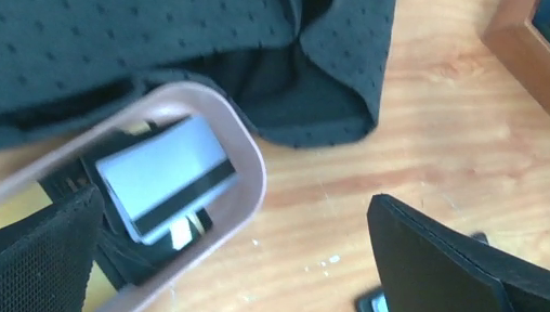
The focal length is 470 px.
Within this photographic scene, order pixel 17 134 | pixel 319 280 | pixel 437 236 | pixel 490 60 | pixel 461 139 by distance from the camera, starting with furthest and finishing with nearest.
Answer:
pixel 490 60, pixel 461 139, pixel 319 280, pixel 17 134, pixel 437 236

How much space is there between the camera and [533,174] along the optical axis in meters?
0.503

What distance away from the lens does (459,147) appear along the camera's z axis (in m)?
0.459

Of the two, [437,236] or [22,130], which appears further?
[22,130]

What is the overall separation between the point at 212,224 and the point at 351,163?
137mm

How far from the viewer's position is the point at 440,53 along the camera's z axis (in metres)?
0.466

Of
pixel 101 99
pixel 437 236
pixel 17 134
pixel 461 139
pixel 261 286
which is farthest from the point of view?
pixel 461 139

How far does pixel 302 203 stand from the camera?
37.2 cm

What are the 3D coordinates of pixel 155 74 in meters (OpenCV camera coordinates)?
(-0.071, -0.048, 0.271)

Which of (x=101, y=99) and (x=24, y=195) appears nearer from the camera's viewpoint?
(x=24, y=195)

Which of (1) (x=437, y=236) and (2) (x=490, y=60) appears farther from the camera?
(2) (x=490, y=60)

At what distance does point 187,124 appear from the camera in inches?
12.70

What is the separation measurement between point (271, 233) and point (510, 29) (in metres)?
0.316

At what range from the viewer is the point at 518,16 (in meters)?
0.469

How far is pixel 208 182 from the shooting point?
0.321 meters

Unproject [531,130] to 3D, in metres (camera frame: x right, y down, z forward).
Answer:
(0.268, -0.027, 0.512)

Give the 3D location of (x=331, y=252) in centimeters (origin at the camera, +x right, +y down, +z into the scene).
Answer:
(4.4, 7.6, 37.8)

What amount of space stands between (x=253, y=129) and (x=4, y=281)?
27.5 centimetres

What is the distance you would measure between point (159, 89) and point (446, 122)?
0.949 ft

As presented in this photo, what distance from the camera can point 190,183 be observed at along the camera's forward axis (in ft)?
1.026

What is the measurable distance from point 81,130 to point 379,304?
0.261 m

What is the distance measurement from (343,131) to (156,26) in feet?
0.580

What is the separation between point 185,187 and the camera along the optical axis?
0.310 metres
